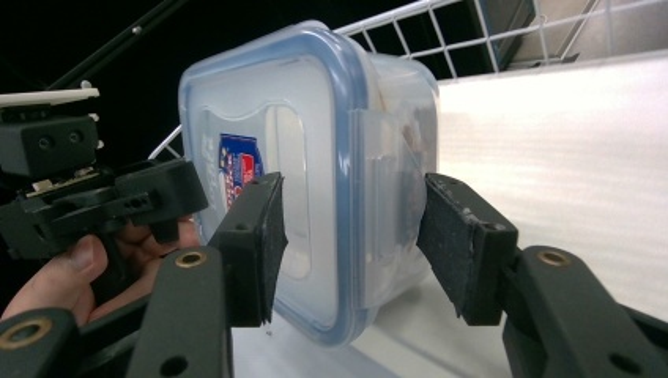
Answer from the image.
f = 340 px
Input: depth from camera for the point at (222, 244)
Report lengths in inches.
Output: Roughly 2.8 in.
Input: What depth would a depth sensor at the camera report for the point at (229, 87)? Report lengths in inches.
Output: I'd say 5.7 in.
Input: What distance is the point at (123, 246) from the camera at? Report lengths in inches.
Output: Around 8.6 in.
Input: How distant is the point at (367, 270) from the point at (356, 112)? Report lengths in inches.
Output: The distance is about 1.7 in.
